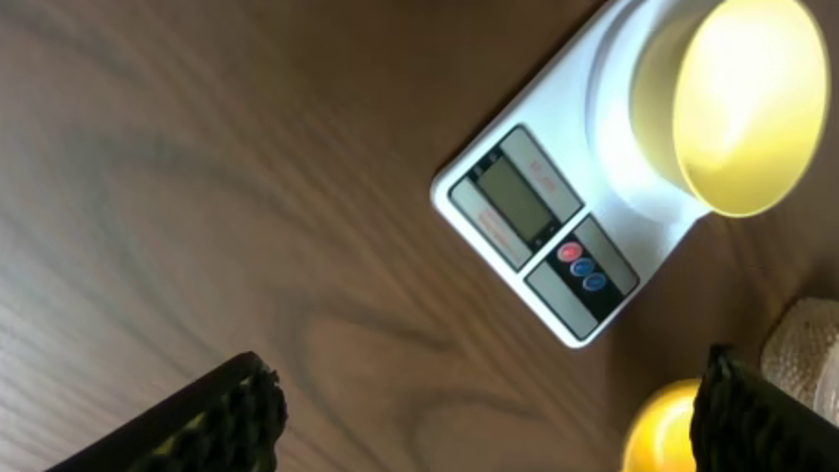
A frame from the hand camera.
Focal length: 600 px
In this picture, how far from the camera is the white scale near x=554, y=196? Roughly is fine.
333mm
Does the white scale near x=554, y=196 appear on the right-hand side relative to the gripper? Reply YES or NO.
YES
How far does the hand have to reach forward to get level with the red button near x=571, y=249? Roughly is fine.
225mm
Lateral offset direction of the red button near x=571, y=249 relative to the TCP: left or right?
right
